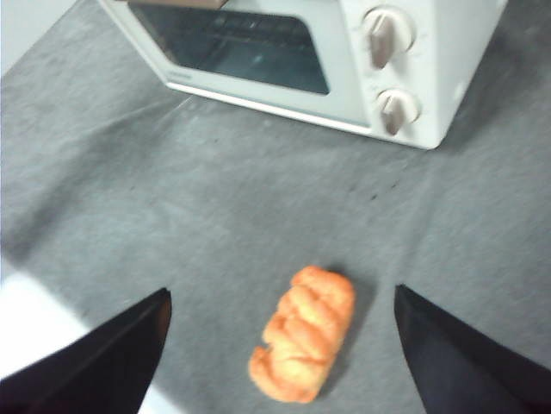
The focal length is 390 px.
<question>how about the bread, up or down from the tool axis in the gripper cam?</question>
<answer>down</answer>
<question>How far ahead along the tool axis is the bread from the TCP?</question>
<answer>13.9 cm</answer>
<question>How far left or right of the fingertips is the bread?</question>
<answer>right: 1.7 cm</answer>
